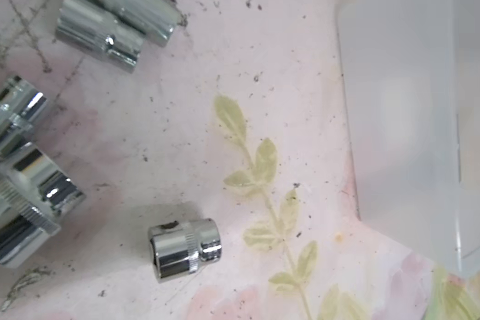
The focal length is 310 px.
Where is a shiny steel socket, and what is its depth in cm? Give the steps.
Position in the image: (186, 243)
Edges: (152, 255), (220, 238)
Size in pixels = √((220 - 152)² + (255 - 238)²) = 70 px
Actual size ≈ 3.0 cm
Distance from the camera = focal length × actual size / size in pixels = 310 × 3.0 / 70 = 13.3 cm
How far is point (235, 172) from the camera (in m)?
0.166
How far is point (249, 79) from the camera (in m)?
0.164
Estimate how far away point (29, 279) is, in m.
0.129
